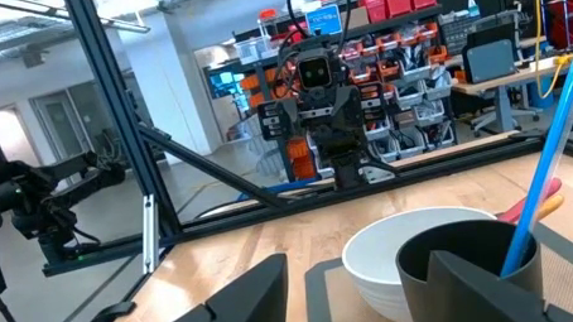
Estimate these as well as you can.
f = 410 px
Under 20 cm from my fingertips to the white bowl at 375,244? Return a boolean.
false

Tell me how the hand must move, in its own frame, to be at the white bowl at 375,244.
right: 5.0 cm, down: 14.3 cm and forward: 29.4 cm

